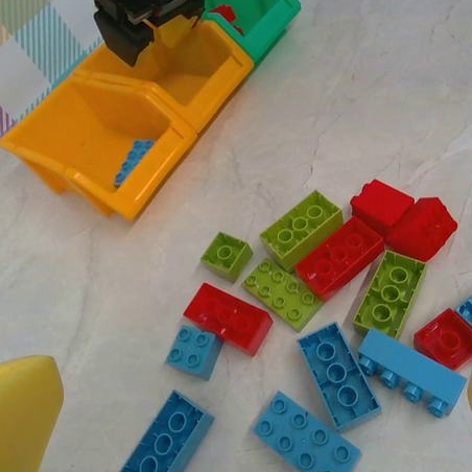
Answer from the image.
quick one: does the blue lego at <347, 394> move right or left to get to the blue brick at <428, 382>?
right
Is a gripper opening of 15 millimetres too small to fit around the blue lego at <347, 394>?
yep
